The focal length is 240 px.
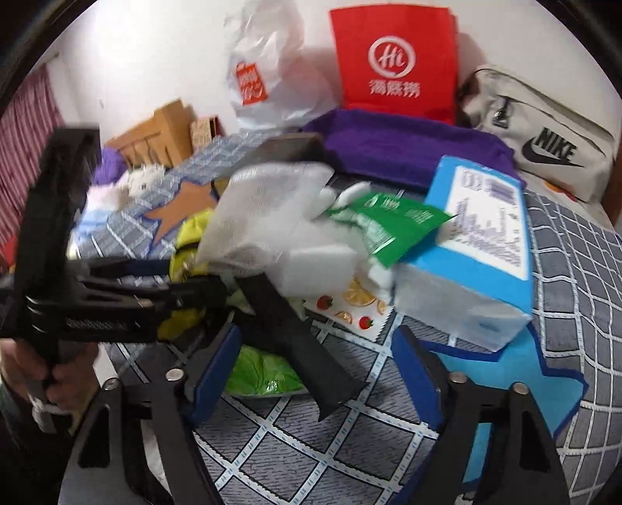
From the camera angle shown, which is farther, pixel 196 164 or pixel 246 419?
pixel 196 164

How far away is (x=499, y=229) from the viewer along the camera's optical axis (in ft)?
0.405

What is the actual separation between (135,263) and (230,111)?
0.756 m

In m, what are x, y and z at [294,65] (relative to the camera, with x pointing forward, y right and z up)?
(0.339, -0.041, 0.380)

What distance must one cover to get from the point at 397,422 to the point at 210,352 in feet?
0.361

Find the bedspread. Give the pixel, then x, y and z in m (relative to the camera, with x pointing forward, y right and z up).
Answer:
[311,446], at (0.110, -0.003, -0.106)

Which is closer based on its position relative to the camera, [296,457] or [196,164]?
[296,457]

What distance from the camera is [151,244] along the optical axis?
0.260 m

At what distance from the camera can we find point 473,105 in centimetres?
29.3

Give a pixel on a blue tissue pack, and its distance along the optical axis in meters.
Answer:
(474, 248), 0.118 meters

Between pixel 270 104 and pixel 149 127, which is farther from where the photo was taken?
pixel 149 127

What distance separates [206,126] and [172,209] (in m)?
0.635

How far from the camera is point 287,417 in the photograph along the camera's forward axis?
0.125 m

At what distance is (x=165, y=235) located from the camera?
26.5 centimetres

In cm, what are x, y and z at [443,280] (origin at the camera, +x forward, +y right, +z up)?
(11.3, 6.7, -0.8)

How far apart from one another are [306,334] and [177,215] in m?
0.273

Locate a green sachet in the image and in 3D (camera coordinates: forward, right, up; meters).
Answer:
(388, 229), at (0.138, 0.044, 0.021)

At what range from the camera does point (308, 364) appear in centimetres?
11.9

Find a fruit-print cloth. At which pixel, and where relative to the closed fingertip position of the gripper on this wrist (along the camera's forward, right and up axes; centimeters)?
(358, 306), offset (3.5, 2.8, 0.7)

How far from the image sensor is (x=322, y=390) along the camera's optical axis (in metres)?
0.109

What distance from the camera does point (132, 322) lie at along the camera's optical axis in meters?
0.085
